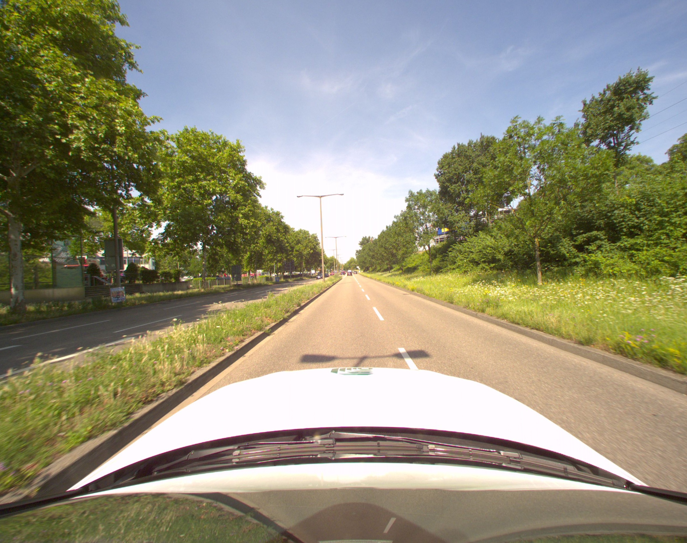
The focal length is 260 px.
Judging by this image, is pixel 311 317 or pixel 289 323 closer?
pixel 289 323

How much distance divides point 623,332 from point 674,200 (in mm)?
10027

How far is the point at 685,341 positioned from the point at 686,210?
10.9 meters

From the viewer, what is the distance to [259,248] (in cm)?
3867

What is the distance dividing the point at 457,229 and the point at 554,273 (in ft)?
52.3

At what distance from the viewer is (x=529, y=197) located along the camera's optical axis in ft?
37.2

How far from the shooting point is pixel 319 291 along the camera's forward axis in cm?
1732

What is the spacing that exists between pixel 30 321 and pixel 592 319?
60.7 ft

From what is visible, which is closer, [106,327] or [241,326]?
[241,326]

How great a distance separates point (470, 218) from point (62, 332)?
3235 cm

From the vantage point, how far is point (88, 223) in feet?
45.2

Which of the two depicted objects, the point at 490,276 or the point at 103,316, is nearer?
the point at 103,316

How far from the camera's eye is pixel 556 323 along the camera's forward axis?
17.6ft

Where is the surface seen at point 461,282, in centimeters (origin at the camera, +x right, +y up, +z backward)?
(783, -87, -1773)

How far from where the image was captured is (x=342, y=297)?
611 inches

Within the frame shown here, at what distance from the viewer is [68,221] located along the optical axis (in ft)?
43.9

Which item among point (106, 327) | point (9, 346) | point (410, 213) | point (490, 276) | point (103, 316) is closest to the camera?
point (9, 346)

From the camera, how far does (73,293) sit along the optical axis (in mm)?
22374

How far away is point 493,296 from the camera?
8734mm

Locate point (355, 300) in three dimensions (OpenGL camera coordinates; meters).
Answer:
(0.37, -1.58, -13.79)

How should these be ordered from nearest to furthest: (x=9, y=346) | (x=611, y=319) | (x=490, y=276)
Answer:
(x=611, y=319) → (x=9, y=346) → (x=490, y=276)

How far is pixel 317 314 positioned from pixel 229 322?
11.4 ft

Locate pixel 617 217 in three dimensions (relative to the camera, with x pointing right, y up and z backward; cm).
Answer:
(1214, 236, -1159)
